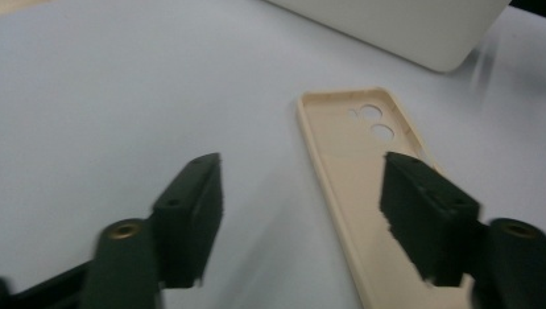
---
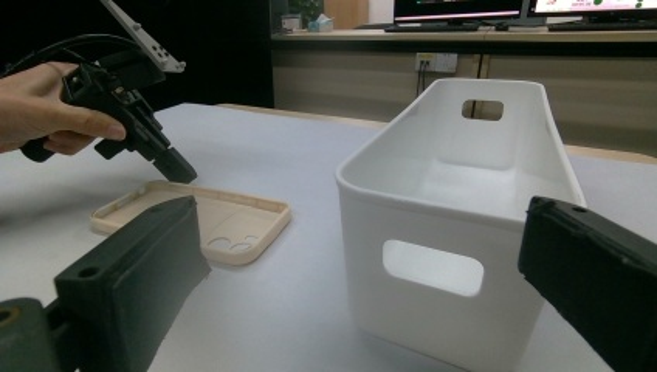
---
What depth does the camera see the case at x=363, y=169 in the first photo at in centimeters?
19.5 cm

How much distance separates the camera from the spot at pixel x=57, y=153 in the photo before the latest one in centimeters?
17.9 cm

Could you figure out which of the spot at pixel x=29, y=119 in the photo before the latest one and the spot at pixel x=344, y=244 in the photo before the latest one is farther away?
The spot at pixel x=29, y=119 in the photo before the latest one

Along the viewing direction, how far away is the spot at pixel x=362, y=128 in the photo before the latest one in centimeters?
21.8 cm

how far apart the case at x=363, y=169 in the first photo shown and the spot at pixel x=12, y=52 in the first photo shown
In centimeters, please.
28.9 cm

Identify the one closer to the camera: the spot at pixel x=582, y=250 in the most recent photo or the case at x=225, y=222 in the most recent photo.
The spot at pixel x=582, y=250 in the most recent photo

